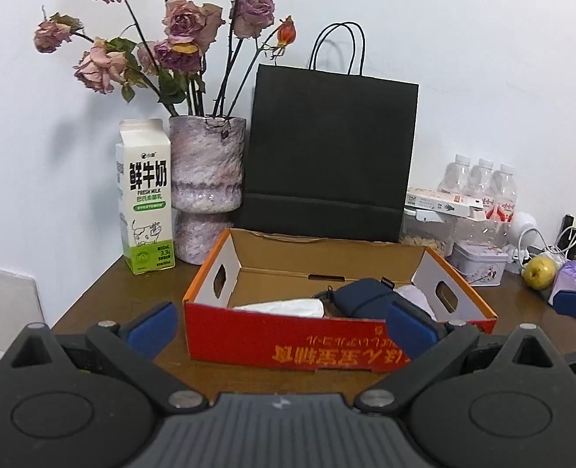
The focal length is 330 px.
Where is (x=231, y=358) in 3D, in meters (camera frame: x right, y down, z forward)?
(-0.056, 0.124, 0.307)

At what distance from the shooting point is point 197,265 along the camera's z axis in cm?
52.5

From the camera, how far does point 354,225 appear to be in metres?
0.508

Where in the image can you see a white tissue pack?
[284, 307]

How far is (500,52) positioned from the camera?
20.28 inches

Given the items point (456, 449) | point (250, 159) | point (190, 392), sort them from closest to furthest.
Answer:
point (456, 449), point (190, 392), point (250, 159)

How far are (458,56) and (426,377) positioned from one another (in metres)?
0.677

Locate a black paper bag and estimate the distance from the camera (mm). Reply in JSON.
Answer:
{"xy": [328, 159], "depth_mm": 482}

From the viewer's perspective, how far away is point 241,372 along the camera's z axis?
0.305 m

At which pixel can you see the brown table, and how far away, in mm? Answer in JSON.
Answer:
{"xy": [118, 299], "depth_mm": 395}

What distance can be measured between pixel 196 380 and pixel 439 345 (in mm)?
265

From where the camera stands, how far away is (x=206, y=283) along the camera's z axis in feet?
1.145

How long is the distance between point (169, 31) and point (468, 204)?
50.8 centimetres

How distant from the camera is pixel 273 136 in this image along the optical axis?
18.60 inches

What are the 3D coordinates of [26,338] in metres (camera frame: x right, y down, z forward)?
(-0.077, 0.032, 0.070)

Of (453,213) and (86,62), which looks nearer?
(86,62)

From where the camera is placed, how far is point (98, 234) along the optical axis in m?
0.625

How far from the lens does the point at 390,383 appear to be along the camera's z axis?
0.067 metres

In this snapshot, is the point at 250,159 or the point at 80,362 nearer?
the point at 80,362

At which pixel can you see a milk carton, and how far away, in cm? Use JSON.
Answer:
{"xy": [146, 199], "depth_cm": 44.4}

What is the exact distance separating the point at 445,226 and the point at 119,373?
55.6cm
